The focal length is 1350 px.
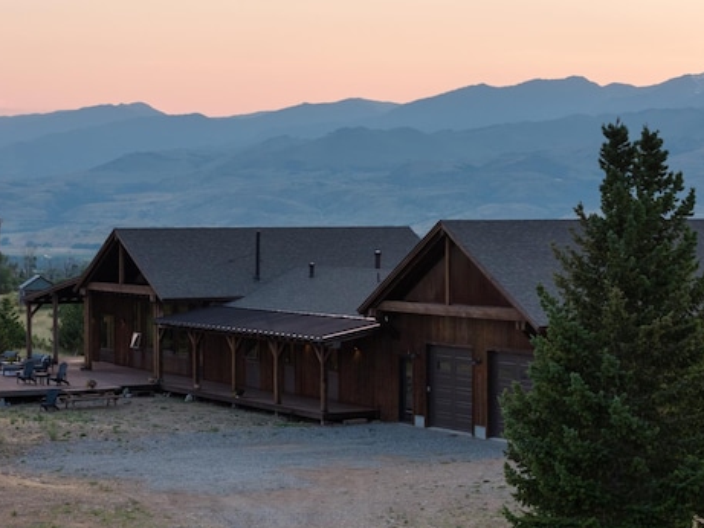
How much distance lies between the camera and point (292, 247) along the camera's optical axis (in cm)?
4348

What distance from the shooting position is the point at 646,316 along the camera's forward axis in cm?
1393

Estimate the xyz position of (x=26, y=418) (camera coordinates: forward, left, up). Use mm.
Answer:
(32096, 7720, -3677)

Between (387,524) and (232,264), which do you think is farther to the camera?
(232,264)

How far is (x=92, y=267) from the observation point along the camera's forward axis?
139 feet

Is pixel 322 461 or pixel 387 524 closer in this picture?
pixel 387 524

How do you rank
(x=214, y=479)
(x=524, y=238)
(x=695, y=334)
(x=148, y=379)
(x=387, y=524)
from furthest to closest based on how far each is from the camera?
(x=148, y=379), (x=524, y=238), (x=214, y=479), (x=387, y=524), (x=695, y=334)

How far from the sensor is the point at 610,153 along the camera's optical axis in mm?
14488

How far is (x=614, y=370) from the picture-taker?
44.7 feet

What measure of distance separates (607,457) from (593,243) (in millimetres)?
2252

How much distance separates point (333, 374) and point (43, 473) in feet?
36.9

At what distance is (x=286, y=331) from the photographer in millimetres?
32273

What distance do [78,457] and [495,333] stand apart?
9059mm

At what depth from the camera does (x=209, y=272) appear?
40.3m

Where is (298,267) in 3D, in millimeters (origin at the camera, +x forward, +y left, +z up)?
(41959, 1664, -119)

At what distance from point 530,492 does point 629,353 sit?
6.07 ft

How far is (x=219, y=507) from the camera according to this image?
67.6 ft

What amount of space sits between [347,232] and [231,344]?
11.0 m

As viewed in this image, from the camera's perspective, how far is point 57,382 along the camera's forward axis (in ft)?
120

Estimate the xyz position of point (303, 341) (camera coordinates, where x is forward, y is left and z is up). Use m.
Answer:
(31.56, 1.14, -1.80)

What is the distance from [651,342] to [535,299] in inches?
533

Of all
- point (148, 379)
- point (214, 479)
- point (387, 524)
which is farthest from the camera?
point (148, 379)

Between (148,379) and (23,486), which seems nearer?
(23,486)
